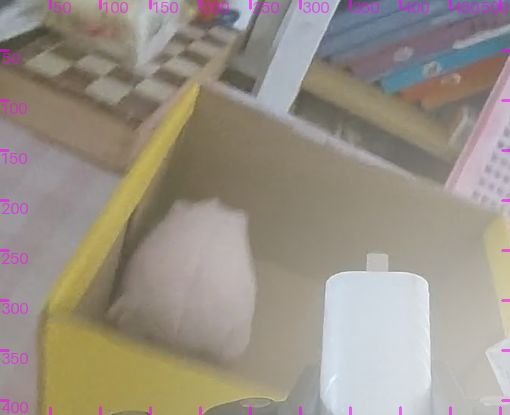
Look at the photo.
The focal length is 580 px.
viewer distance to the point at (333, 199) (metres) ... 0.394
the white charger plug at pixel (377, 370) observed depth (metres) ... 0.115
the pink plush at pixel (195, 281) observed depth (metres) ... 0.308
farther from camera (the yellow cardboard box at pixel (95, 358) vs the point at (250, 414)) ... yellow cardboard box at pixel (95, 358)
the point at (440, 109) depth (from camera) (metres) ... 0.676
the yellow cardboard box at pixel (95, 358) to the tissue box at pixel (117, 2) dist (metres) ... 0.345
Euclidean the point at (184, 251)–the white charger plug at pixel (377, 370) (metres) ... 0.211
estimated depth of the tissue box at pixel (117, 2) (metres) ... 0.460
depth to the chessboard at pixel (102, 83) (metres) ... 0.464
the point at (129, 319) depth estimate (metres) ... 0.312
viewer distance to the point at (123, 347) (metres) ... 0.201
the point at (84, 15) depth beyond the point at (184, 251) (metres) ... 0.149
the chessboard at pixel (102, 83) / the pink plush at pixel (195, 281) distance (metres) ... 0.232
